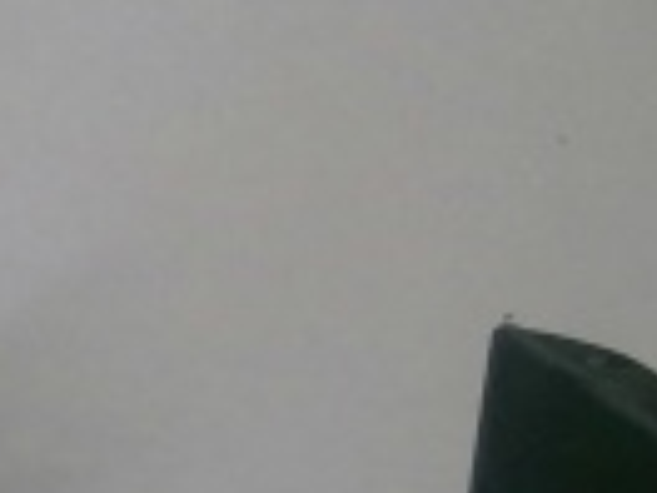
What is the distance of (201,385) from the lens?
0.587ft

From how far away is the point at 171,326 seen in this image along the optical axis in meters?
0.182

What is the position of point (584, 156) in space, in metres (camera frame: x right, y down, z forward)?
(0.054, -0.019, 0.263)

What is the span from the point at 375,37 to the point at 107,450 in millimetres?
124

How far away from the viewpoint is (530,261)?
0.773 feet

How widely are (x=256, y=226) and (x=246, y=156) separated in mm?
16

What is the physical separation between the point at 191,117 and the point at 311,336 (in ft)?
0.160

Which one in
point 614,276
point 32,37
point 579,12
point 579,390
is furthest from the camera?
point 579,12

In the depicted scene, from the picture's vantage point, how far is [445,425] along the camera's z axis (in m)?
0.201

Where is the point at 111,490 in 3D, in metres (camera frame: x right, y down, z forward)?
(-0.032, 0.037, 0.160)

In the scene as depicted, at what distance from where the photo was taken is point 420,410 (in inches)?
7.86

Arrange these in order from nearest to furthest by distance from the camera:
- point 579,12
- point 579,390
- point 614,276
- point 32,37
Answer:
point 579,390 → point 32,37 → point 614,276 → point 579,12

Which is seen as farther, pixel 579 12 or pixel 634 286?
pixel 579 12

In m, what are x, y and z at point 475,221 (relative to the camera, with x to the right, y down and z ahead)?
(0.028, -0.004, 0.234)

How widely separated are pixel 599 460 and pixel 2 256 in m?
0.108

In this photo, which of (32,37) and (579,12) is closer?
(32,37)

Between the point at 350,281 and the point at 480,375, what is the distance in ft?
0.097

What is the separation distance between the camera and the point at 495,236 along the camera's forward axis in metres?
0.235

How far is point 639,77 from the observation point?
0.290m

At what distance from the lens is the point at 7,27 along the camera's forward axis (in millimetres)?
201

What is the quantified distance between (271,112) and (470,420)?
0.233 feet

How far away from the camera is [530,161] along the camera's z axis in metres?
0.253
